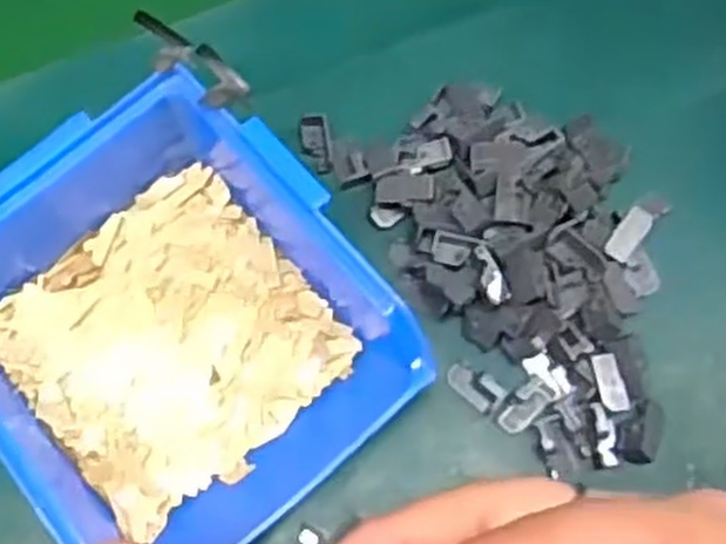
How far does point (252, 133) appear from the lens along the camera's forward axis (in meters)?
0.30

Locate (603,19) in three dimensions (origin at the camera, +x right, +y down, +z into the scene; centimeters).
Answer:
(9.9, -10.4, 38.9)

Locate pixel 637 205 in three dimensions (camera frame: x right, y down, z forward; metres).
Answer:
(0.105, -0.025, 0.363)

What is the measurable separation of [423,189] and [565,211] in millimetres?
52

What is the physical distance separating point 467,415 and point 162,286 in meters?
0.12

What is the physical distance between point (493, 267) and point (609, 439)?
0.07 m

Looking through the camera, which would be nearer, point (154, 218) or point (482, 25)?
point (154, 218)

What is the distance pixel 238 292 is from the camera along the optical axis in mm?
338

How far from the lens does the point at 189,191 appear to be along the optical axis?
35.3cm

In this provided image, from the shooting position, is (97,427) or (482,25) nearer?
(97,427)

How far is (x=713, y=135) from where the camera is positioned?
0.38m

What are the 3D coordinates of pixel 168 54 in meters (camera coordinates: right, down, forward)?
(-0.065, -0.072, 0.307)

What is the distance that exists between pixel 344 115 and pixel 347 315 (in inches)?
3.49

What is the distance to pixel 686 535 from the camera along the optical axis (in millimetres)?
192

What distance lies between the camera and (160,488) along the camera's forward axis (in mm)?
321

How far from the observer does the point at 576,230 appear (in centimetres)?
34.7

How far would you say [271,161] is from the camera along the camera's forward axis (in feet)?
0.98

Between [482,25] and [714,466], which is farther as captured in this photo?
[482,25]

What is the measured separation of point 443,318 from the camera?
34.9 cm

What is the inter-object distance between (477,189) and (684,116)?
0.10 metres

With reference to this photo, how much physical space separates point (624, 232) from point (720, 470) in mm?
91
